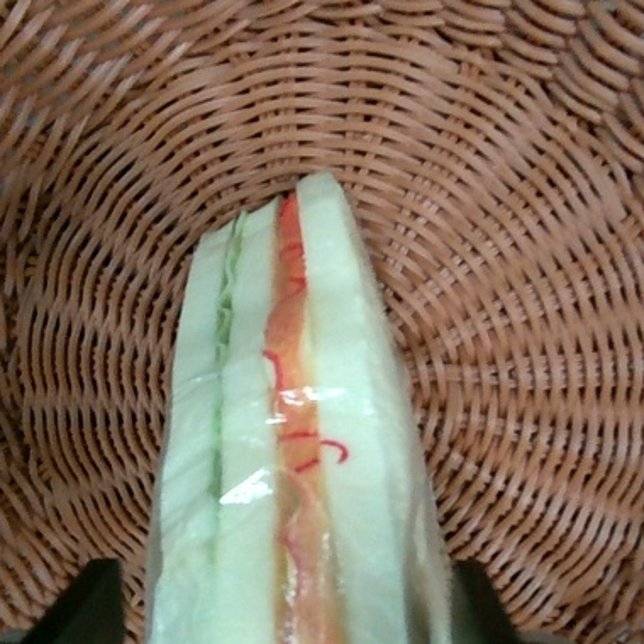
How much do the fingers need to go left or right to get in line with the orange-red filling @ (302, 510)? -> Right 0.2 inches
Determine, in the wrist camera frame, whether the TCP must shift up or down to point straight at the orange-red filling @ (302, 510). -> Up
